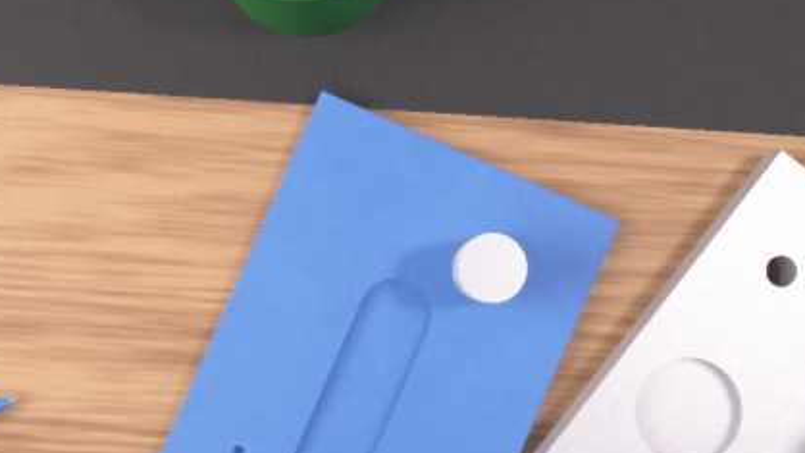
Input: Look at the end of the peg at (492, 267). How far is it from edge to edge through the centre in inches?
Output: 1 inch
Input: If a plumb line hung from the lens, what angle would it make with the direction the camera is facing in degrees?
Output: 3°
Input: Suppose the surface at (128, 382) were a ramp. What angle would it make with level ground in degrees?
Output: 0°
